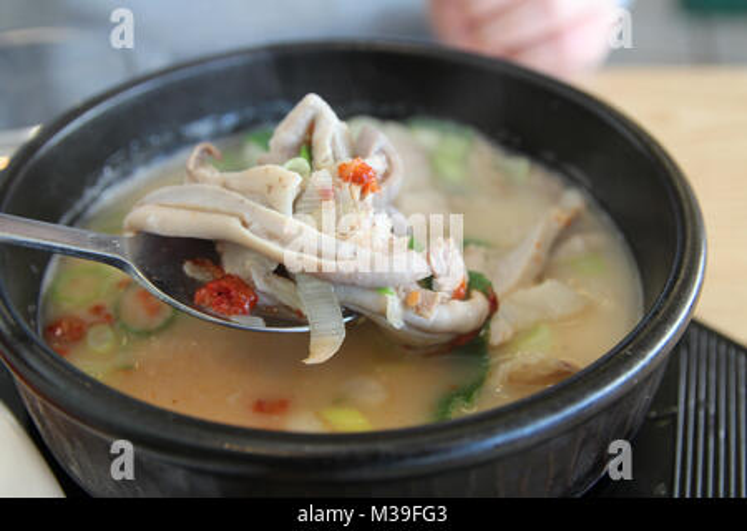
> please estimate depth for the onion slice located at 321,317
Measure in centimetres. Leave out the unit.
23.9
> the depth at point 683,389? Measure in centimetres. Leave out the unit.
27.1
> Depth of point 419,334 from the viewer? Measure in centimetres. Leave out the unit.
25.1
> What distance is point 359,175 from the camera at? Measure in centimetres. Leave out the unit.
24.7
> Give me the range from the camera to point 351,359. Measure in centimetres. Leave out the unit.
26.0
